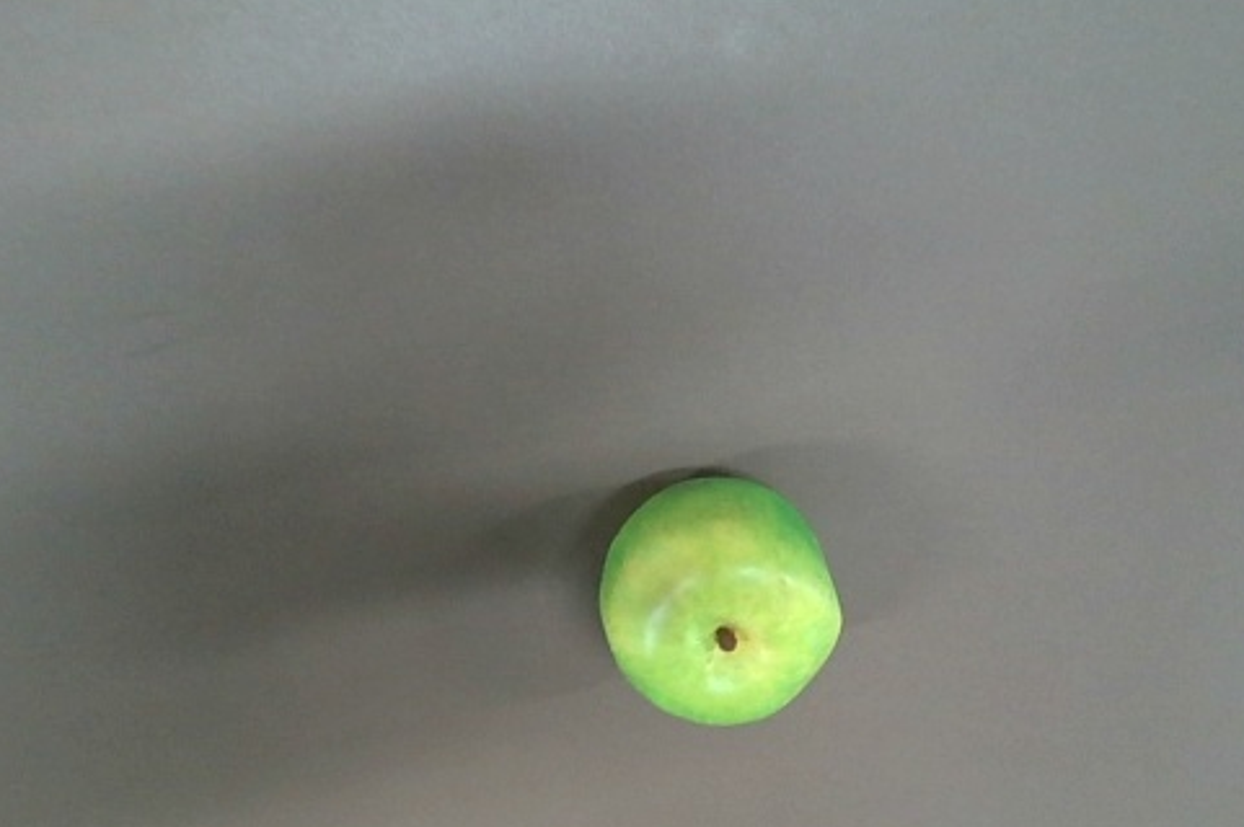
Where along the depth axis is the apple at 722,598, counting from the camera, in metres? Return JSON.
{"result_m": 0.317}

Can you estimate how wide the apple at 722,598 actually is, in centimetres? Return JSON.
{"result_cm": 7.7}

